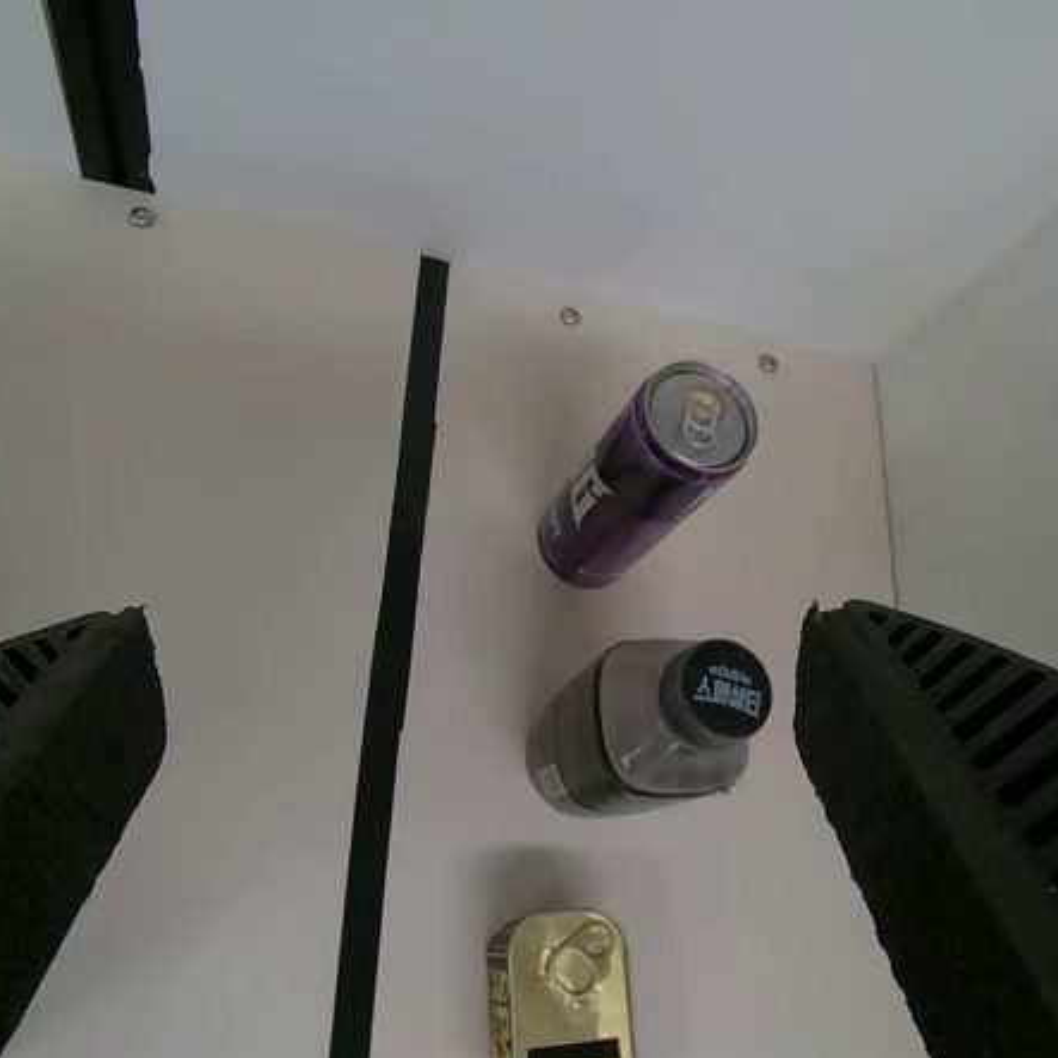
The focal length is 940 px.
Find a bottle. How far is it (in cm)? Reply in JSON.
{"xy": [648, 729], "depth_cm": 36.5}
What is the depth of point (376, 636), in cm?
48.5
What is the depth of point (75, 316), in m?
0.496
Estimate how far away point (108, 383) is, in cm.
48.9
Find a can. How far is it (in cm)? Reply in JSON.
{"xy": [684, 435], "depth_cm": 40.2}
